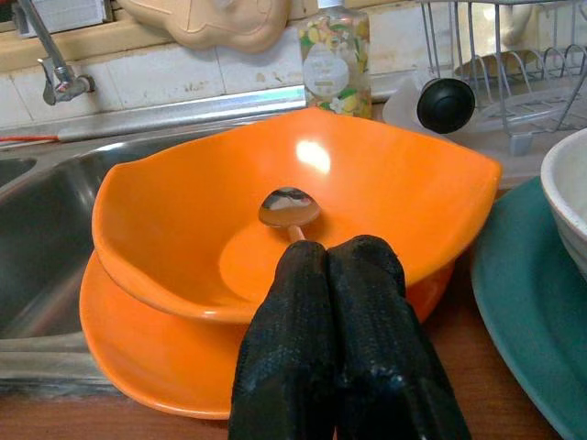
How far back from the lens is the surface at <379, 330>, in millimeters? Answer: approx. 61 mm
Need depth of the surface at <149, 27> from the camera. I need it in millimeters. Answer: approx. 569 mm
Checking: how far is the surface at <379, 330> from the surface at <149, 27>, in millimeters? Answer: approx. 643 mm
Now determine: the surface at <11, 37> or the surface at <210, 160>, which is farther from the camera? Answer: the surface at <11, 37>
What depth does the camera see the surface at <293, 104> at, in millimeters? Answer: approx. 540 mm
For this image, is the surface at <345, 138> less than 400 mm away from the camera? Yes or no? Answer: yes
